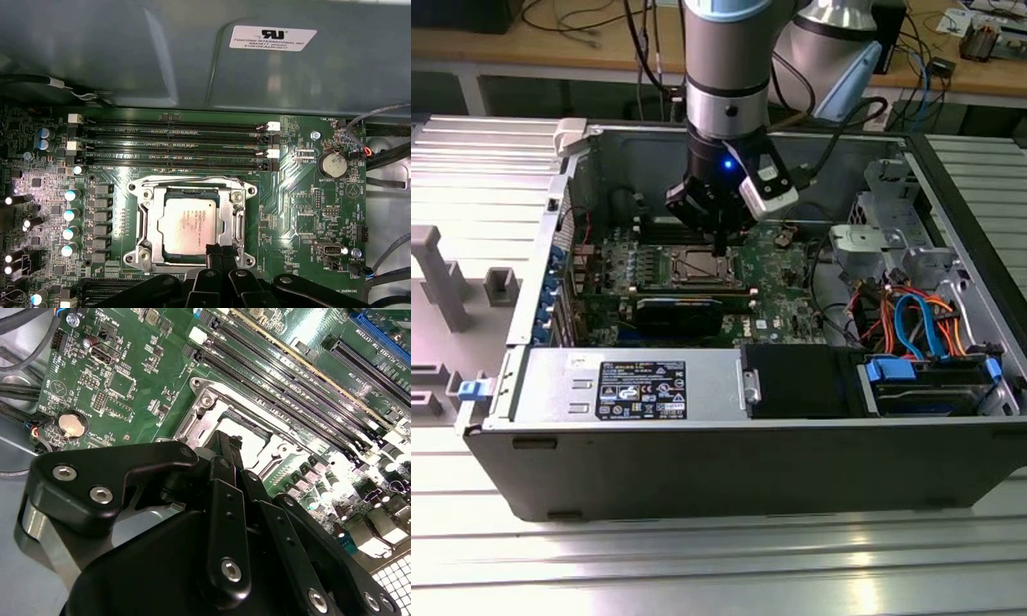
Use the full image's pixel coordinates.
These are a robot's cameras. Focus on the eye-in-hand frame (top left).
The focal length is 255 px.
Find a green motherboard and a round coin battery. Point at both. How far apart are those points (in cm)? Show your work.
Green motherboard: pixel (309, 212), depth ≈ 20.5 cm
Round coin battery: pixel (334, 165), depth ≈ 20.2 cm
Offset in the image plane ≈ 4.3 cm
Depth offset = 20.5 - 20.2 = 0.3 cm
Distance = sqrt(offset in the image plane^2 + depth offset^2) = sqrt(4.3^2 + 0.3^2) = 4.3 cm
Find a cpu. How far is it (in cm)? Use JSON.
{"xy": [192, 226], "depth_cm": 19.3}
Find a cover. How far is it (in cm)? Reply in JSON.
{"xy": [192, 188], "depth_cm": 19.6}
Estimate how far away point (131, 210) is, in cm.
19.9
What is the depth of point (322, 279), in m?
0.203
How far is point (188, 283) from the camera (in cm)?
10.8
